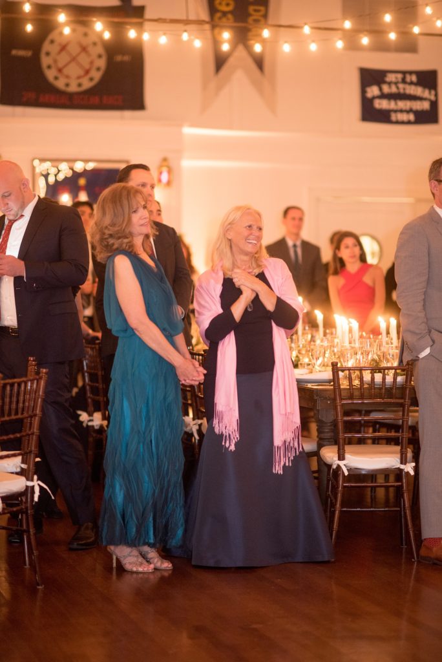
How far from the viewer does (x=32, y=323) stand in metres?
4.74

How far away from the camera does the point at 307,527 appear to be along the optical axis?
446cm

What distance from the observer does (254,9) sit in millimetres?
10445

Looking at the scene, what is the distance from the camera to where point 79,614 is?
3.70 meters

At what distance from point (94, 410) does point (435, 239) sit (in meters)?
3.07

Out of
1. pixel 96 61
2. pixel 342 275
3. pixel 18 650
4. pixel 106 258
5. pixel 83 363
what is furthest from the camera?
pixel 96 61

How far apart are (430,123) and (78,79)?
4369mm

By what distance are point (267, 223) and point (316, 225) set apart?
62 centimetres

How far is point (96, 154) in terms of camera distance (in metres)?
10.6

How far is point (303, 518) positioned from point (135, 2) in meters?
7.70

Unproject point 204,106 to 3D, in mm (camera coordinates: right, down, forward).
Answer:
(-196, -2658, 10961)

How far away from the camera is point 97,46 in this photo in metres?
10.4

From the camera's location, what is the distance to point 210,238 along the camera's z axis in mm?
11133

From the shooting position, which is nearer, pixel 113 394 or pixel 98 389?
pixel 113 394

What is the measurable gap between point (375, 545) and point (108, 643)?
1916 millimetres

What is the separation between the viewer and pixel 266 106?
11.2 metres

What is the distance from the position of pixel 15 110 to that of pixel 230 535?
7.26 metres

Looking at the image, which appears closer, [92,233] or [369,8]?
[92,233]

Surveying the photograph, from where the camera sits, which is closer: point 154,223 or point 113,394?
point 113,394

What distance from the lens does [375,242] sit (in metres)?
11.6

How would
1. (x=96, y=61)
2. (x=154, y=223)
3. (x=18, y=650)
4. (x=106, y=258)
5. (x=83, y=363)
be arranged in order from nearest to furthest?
(x=18, y=650) < (x=106, y=258) < (x=154, y=223) < (x=83, y=363) < (x=96, y=61)

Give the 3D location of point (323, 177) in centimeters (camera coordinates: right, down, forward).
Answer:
(127, -190, 1141)

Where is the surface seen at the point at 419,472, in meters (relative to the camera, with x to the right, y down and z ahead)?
(1.07, 0.76, 4.98)
